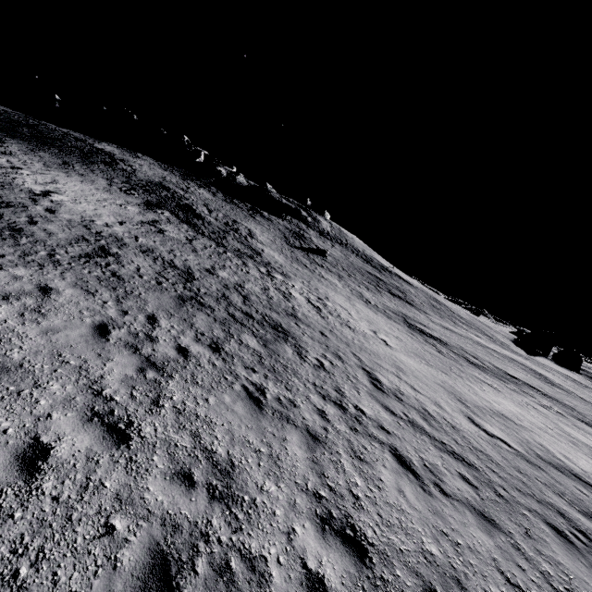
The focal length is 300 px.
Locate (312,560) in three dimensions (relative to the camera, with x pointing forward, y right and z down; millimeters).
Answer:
(4152, 227, 3705)

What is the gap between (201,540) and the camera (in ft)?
12.5

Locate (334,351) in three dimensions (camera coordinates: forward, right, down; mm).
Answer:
(12992, 1685, 2456)

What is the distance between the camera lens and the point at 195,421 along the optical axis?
18.7 feet

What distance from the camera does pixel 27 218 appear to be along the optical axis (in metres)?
12.8

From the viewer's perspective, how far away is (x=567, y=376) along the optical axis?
51219 mm

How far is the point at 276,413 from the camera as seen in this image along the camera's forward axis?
702 cm

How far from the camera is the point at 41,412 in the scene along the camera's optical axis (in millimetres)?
4555

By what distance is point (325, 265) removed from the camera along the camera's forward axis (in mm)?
39938

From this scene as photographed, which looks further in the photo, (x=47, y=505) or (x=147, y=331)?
(x=147, y=331)

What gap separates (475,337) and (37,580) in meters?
51.2

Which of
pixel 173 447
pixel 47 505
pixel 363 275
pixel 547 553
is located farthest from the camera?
pixel 363 275

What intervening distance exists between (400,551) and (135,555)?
4.03 metres

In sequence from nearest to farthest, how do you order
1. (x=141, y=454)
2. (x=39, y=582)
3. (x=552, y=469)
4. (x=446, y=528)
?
1. (x=39, y=582)
2. (x=141, y=454)
3. (x=446, y=528)
4. (x=552, y=469)

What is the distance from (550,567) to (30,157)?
37.2 m

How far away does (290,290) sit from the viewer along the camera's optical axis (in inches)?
813

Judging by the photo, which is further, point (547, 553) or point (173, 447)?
point (547, 553)

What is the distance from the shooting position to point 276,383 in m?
8.38

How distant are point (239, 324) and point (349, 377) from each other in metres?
4.62

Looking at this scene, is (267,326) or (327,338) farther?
(327,338)

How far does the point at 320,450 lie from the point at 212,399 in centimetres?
262

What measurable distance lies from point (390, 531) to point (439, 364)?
1630 cm

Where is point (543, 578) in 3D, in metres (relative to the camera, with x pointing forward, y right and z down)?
(5.63, 4.71, 5.37)
